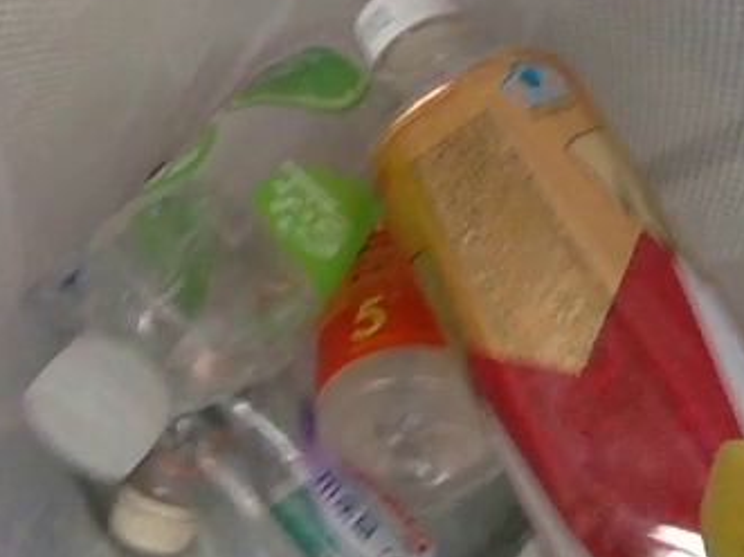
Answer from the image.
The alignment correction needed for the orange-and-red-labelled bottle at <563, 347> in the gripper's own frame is 68 mm right and 57 mm down.
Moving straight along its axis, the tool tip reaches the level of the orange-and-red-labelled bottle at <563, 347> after 96 mm.
